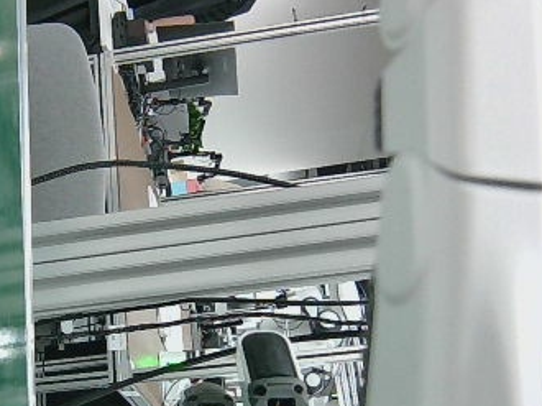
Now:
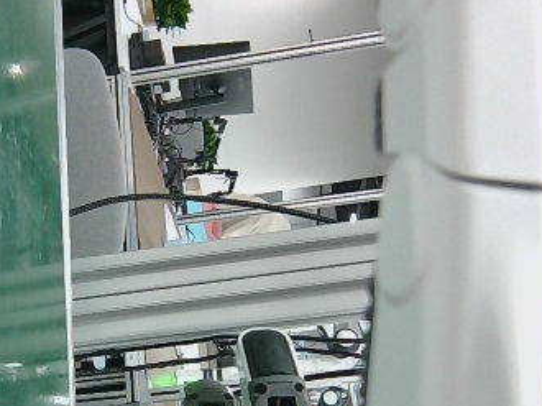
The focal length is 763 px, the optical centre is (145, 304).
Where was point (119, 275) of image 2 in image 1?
[95, 237]
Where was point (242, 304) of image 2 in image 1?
[225, 265]
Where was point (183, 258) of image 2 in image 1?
[161, 220]
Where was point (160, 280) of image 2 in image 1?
[137, 241]
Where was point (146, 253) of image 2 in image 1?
[124, 215]
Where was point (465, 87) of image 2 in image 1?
on the gripper
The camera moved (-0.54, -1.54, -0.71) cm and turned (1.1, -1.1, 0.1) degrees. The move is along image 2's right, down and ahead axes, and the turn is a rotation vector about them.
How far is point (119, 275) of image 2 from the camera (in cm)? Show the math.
In image 1: (95, 237)
Lens distortion: small
Without the rotation = (95, 237) rotated by (-1.1, 1.1, -0.1) degrees = (110, 252)
Disparity in y = 252 − 275 = -23 px
Pixels from centre = 252 − 304 = -52 px
Depth = (focal length × move down − pixels from centre × move ahead) ÷ disparity = (763 × (-1.54) − (-52) × (-0.71)) ÷ (-23) = (-1175.02 − 36.92) ÷ (-23) = -1211.94 ÷ (-23) = 52.7 cm
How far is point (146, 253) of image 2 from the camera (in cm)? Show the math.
In image 1: (124, 215)
Lens distortion: small
Without the rotation = (124, 215) rotated by (-1.1, 1.1, -0.1) degrees = (139, 230)
Disparity in y = 230 − 253 = -23 px
Pixels from centre = 230 − 304 = -74 px
Depth = (focal length × move down − pixels from centre × move ahead) ÷ disparity = (763 × (-1.54) − (-74) × (-0.71)) ÷ (-23) = (-1175.02 − 52.54) ÷ (-23) = -1227.56 ÷ (-23) = 53.4 cm
